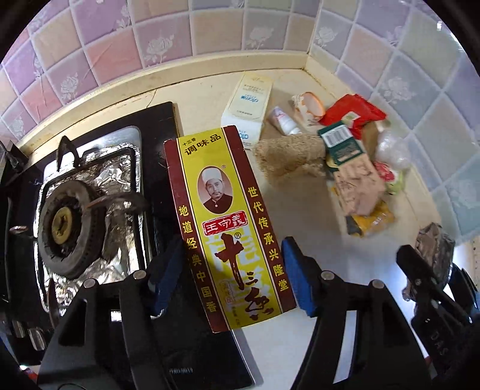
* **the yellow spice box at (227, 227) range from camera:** 11.8 centimeters
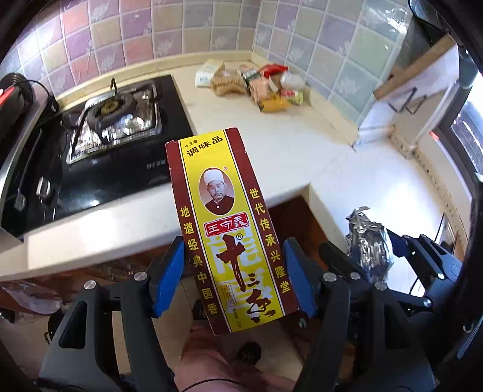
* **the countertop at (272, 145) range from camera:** 36.3 centimeters
